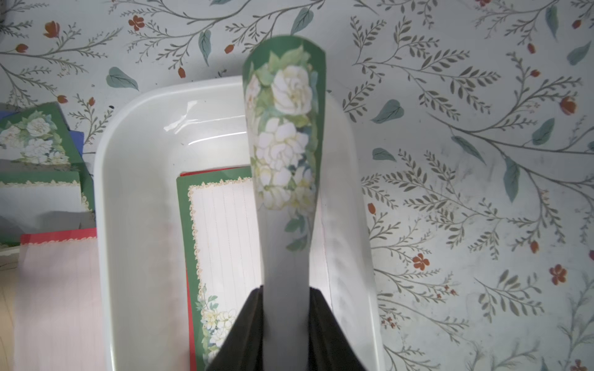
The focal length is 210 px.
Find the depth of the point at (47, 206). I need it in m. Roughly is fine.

0.18 m or so.

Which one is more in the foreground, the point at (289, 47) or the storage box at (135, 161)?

It's the point at (289, 47).

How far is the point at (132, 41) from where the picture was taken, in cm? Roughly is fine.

Somewhere near 20 cm.

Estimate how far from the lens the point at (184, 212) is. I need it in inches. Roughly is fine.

Roughly 7 in from the viewpoint.

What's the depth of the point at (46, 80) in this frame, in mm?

Estimated at 195 mm.

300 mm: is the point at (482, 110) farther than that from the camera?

No

